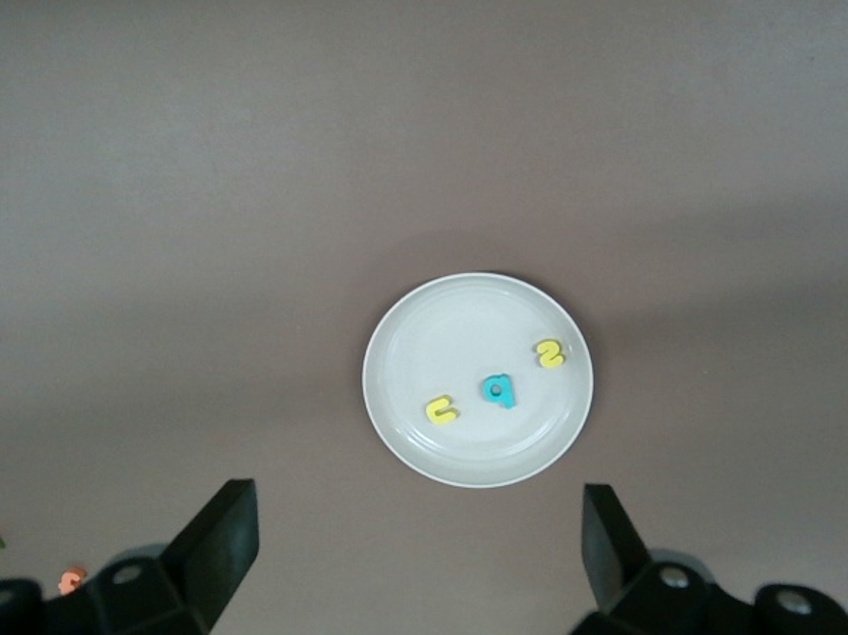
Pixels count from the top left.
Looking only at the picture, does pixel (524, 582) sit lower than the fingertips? yes
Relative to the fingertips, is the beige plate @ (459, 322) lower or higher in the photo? higher
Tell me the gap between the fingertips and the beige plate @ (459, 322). 32 centimeters
